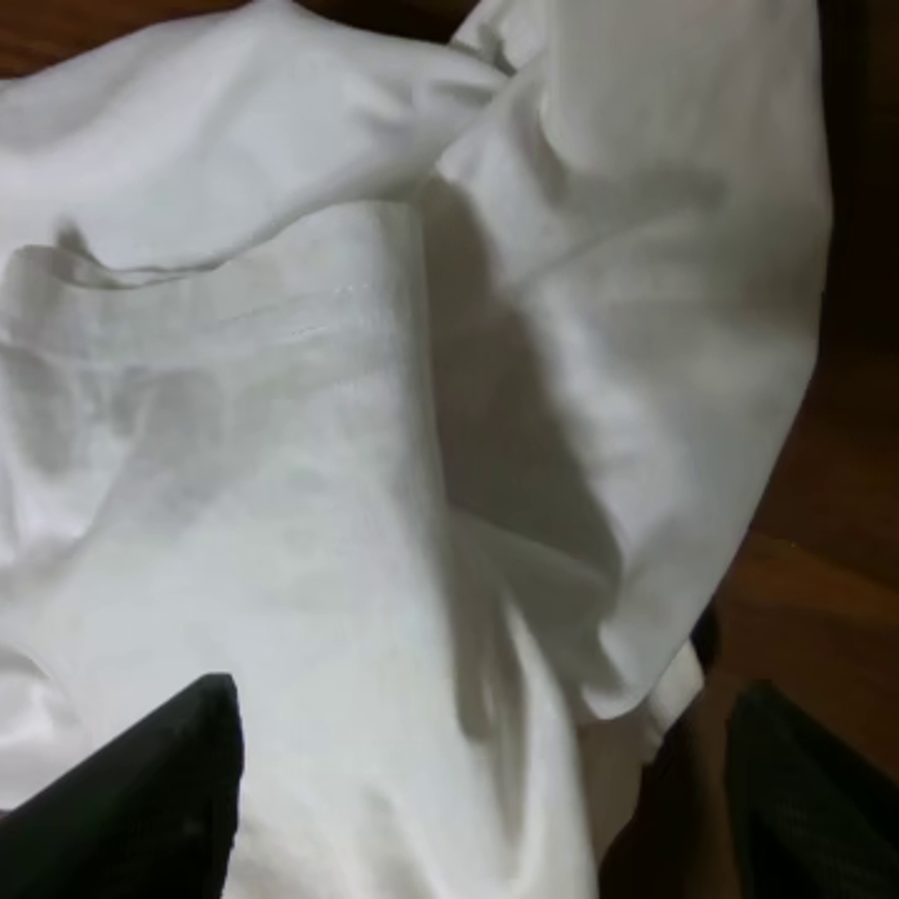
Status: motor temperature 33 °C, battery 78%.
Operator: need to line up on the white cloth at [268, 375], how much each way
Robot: left by 4.1 centimetres / up by 2.0 centimetres
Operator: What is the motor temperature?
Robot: The motor temperature is 33 °C.
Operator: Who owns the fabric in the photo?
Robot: Can't tell from the photo.
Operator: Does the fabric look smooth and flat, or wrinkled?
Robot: Wrinkled, with folds.
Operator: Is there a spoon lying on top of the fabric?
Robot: No, there isn't.
